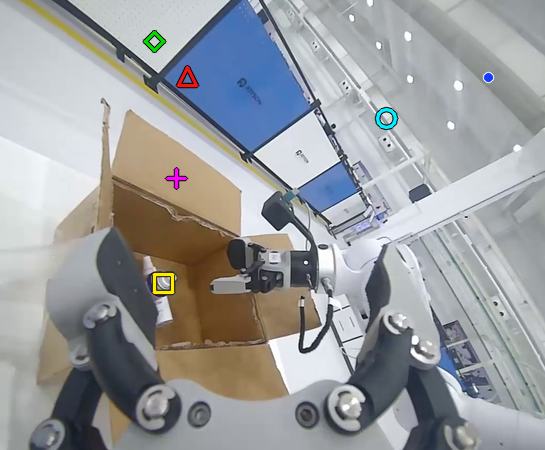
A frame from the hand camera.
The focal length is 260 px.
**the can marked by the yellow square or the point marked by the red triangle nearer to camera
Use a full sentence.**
Looking at the can marked by the yellow square and the point marked by the red triangle, what sits nearer the lens is the can marked by the yellow square.

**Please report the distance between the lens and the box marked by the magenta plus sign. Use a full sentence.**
The distance from the camera to the box marked by the magenta plus sign is 44cm.

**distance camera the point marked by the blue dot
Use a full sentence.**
From the look of it, the point marked by the blue dot is 463cm from the camera.

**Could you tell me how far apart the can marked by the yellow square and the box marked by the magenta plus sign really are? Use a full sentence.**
The 3D distance between the can marked by the yellow square and the box marked by the magenta plus sign comes to 18cm.

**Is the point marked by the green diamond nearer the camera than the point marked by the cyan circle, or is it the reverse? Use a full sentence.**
Measured from the camera, the closer of the point marked by the green diamond and the point marked by the cyan circle is the point marked by the green diamond.

